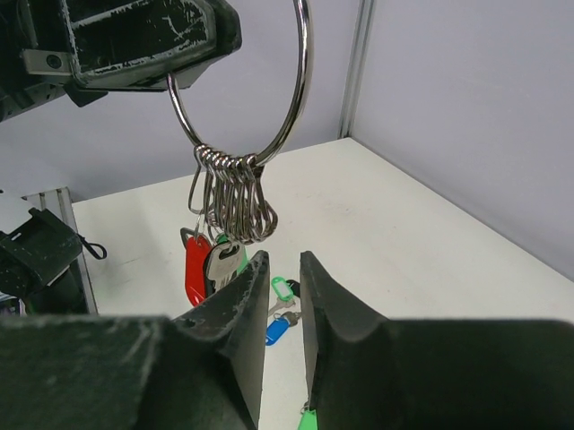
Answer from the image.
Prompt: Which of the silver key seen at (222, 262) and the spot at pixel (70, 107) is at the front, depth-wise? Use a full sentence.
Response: From the camera's viewpoint, the closer of the silver key seen at (222, 262) and the spot at pixel (70, 107) is the silver key seen at (222, 262).

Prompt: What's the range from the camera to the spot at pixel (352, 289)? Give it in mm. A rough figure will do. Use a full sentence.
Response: The camera is separated from the spot at pixel (352, 289) by 553 mm.

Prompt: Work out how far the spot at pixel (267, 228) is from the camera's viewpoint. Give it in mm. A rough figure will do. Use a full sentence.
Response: From the look of it, the spot at pixel (267, 228) is 147 mm from the camera.

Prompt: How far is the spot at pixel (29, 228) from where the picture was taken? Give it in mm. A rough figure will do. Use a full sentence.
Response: Relative to the camera, the spot at pixel (29, 228) sits at a depth of 397 mm.

